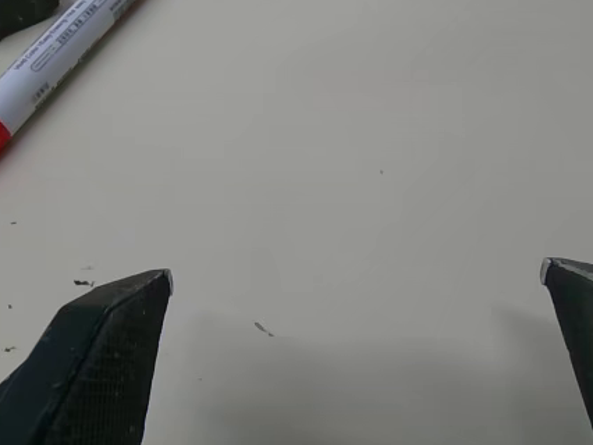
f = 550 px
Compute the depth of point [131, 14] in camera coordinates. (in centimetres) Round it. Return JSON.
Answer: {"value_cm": 21}
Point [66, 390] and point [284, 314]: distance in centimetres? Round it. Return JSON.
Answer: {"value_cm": 7}
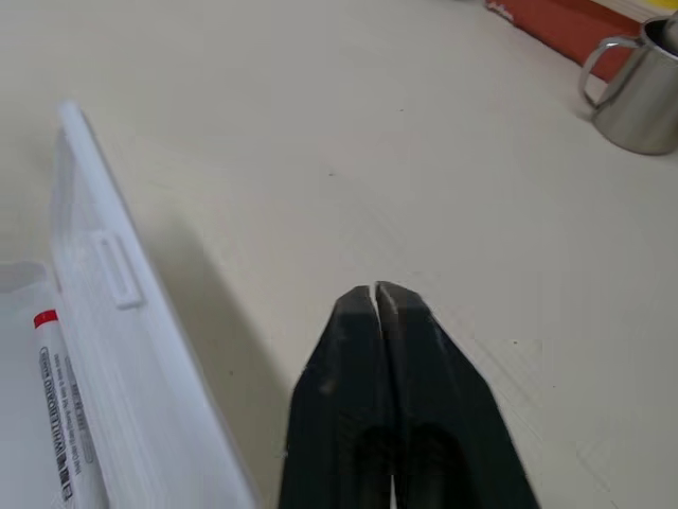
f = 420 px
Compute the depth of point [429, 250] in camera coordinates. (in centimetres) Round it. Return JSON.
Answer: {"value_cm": 26}
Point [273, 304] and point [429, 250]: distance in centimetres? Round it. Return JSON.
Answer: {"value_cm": 10}
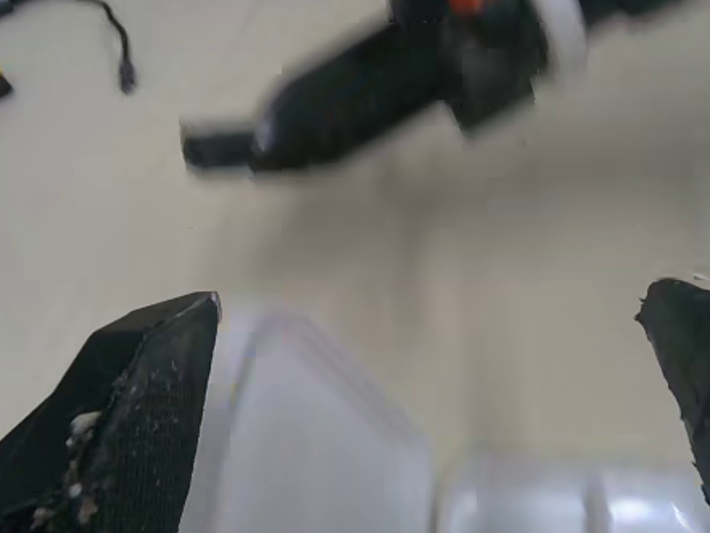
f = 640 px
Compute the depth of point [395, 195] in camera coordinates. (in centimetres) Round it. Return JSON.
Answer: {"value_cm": 30}
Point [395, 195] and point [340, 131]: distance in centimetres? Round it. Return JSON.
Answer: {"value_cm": 10}
